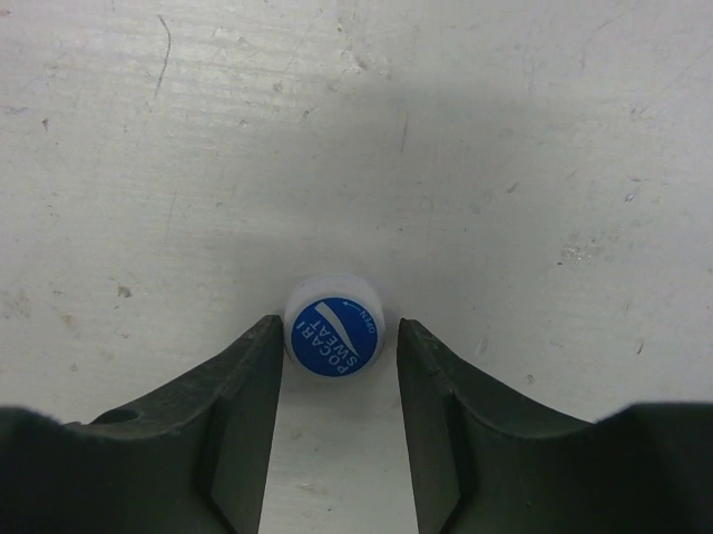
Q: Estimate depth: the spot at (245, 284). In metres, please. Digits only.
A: 0.147
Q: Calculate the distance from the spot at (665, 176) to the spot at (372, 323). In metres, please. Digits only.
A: 0.099
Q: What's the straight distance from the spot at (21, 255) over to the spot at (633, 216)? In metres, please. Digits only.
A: 0.185
